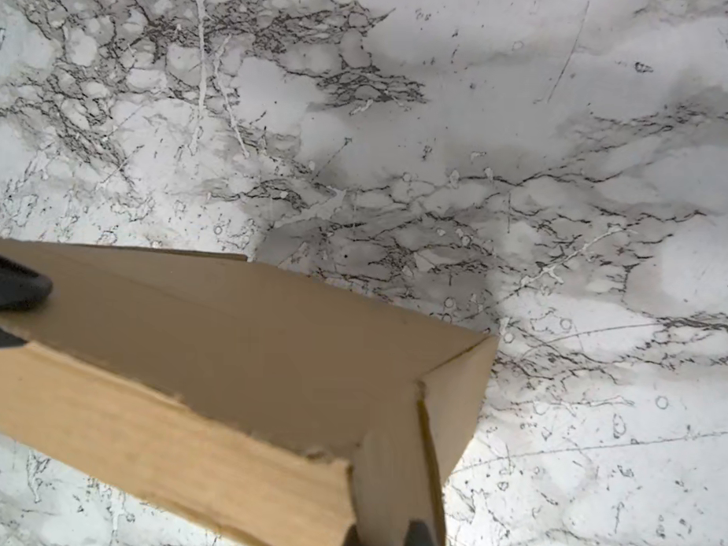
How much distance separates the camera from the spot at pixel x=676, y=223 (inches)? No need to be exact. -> 10 in
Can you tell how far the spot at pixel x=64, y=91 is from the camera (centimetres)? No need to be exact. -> 40 cm
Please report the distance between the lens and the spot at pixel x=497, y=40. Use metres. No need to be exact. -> 0.29 m
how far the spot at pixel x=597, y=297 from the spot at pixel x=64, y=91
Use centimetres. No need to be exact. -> 39 cm
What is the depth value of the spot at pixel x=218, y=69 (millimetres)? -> 352 mm
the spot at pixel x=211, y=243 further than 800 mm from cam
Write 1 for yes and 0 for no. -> 0
